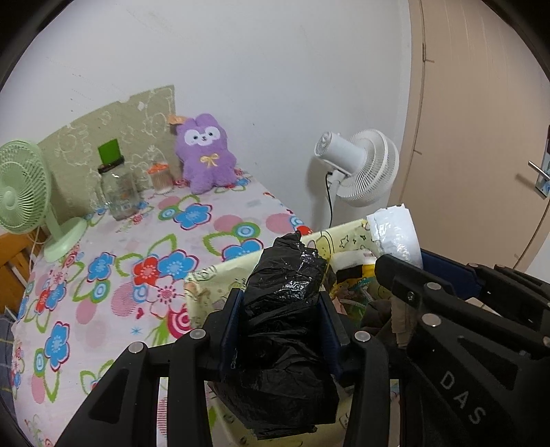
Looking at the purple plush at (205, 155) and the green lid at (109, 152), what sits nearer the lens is the green lid.
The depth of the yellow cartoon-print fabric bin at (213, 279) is 16.8 cm.
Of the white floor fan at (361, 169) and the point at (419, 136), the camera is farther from the point at (419, 136).
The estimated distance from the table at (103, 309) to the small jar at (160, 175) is 35.1 cm.
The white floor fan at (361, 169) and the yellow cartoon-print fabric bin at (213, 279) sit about 61.8 cm from each other.
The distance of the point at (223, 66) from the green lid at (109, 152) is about 37.8 cm.
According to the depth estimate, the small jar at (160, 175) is 45.4 cm from the camera.
